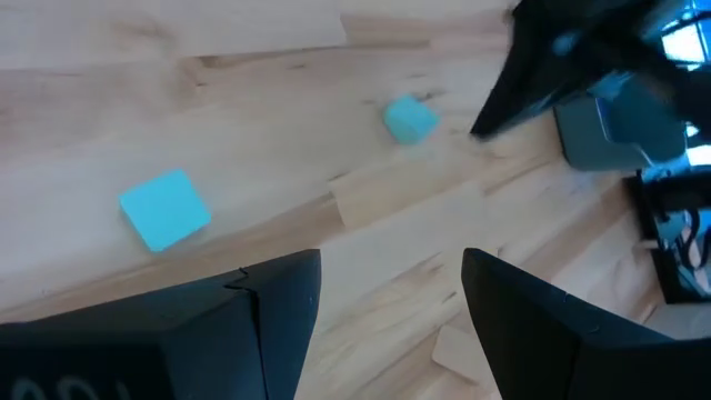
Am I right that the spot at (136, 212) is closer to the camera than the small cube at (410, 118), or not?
yes
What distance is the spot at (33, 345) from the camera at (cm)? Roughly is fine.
about 4cm
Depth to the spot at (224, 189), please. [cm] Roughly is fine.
about 21cm
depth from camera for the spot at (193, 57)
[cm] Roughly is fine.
about 21cm
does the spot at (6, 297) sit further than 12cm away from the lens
yes
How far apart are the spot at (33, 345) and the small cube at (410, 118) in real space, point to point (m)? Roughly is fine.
about 0.28m
